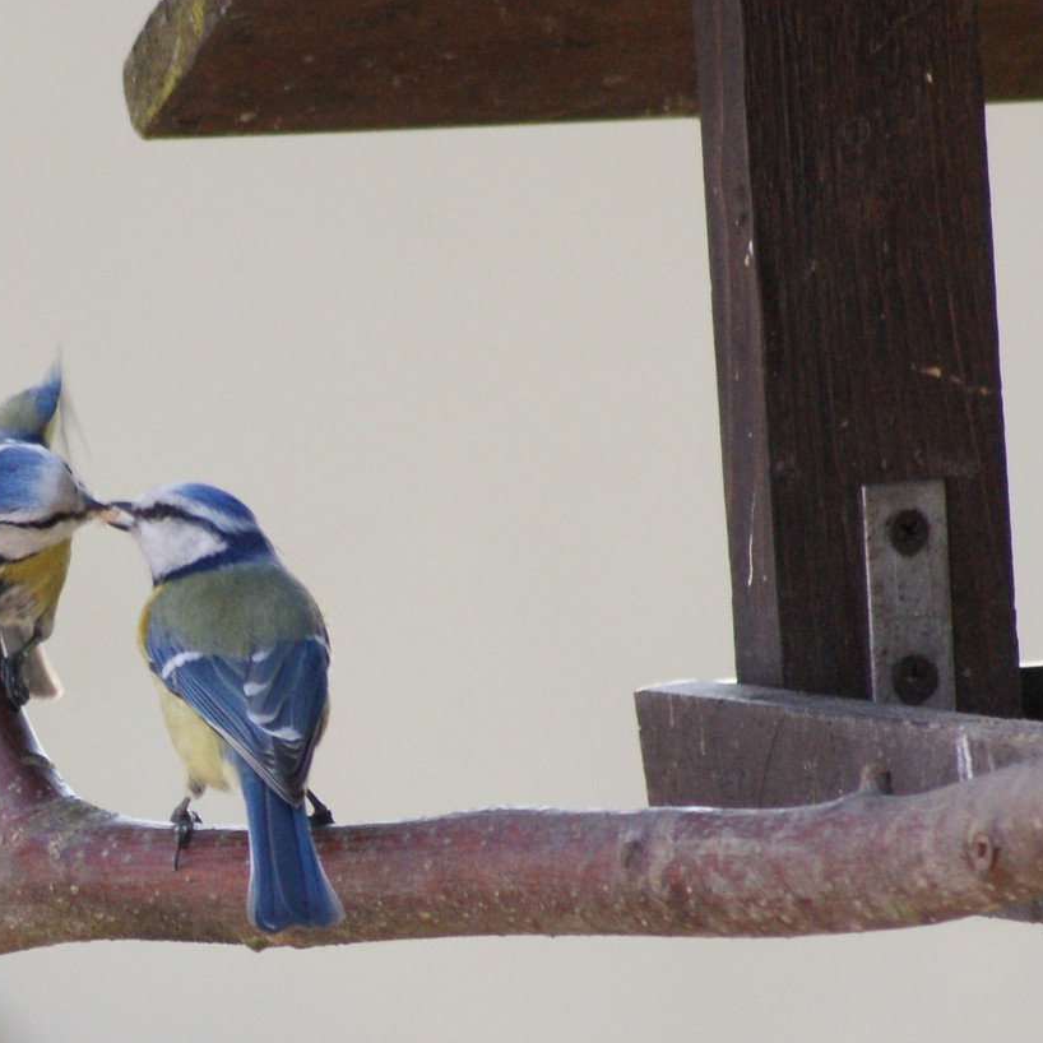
- real distance the metal bracket located at (x=908, y=593) to the blue tit located at (x=239, y=685): 19 centimeters.
- range to the metal bracket: 78 centimeters.
- length (the metal bracket): 5 centimeters.
- the blue tit located at (x=239, y=685) width, estimated: 4 centimeters.
- the blue tit located at (x=239, y=685) depth: 90 centimeters.
